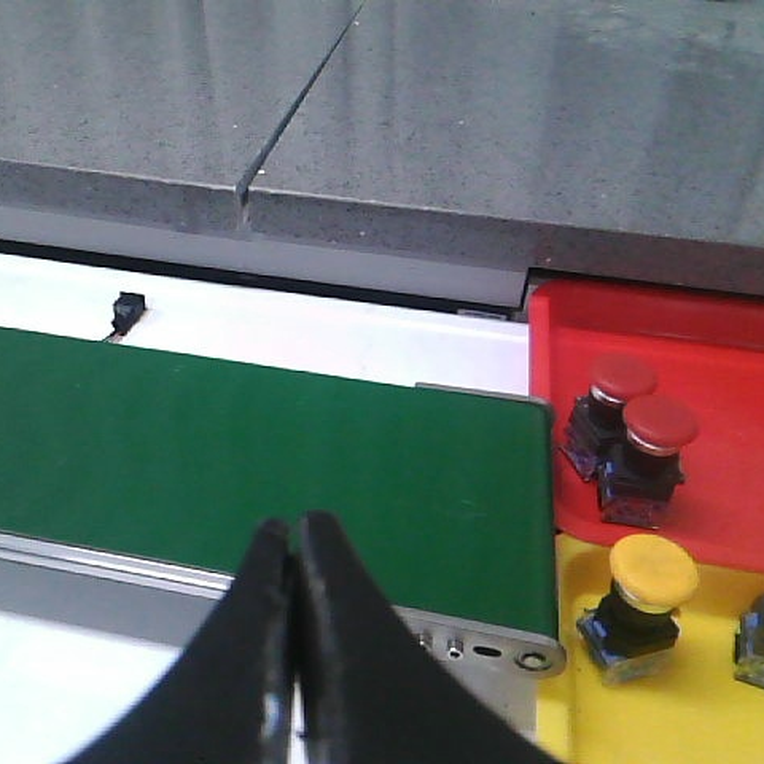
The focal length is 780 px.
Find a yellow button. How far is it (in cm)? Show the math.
Position in the image: (654, 573)
Edges: (636, 535), (672, 608)
Size in the image = √((672 - 636)² + (608 - 535)²) = 81 px
True size ≈ 3.5 cm
Depth = focal length · true size / size in the image = 780 · 3.5 / 81 = 33.7 cm
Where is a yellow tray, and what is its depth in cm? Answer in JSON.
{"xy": [689, 715], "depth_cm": 37.7}
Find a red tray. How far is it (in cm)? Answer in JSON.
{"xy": [726, 354], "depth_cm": 58.5}
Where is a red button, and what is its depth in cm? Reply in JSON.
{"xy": [619, 374], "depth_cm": 45.1}
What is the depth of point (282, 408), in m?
0.446
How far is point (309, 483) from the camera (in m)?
0.404
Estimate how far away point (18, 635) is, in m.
0.417
